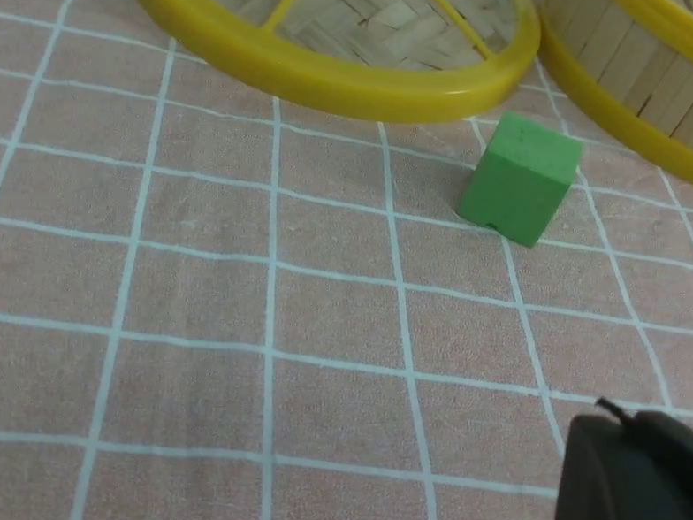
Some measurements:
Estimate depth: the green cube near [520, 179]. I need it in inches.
12.3 in
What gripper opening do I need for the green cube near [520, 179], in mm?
36 mm
